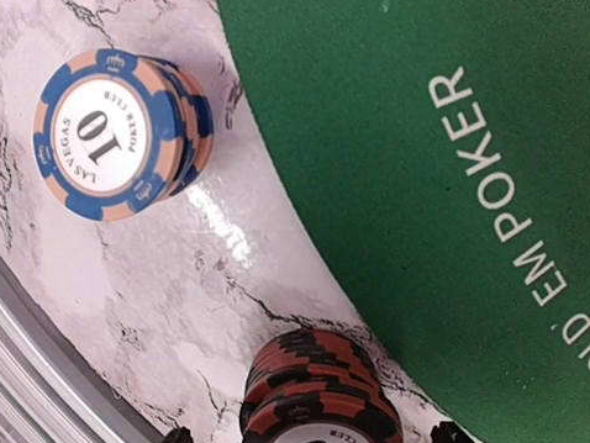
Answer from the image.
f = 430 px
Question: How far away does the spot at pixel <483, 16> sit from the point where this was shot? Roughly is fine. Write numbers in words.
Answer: nine centimetres

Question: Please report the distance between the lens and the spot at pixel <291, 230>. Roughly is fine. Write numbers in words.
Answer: eleven centimetres

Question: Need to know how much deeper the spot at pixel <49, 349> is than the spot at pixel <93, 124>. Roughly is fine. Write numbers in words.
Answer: five centimetres

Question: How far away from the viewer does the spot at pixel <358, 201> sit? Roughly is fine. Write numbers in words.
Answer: eleven centimetres

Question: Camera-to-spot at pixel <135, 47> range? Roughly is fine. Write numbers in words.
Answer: ten centimetres

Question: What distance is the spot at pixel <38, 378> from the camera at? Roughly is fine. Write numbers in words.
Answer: fourteen centimetres

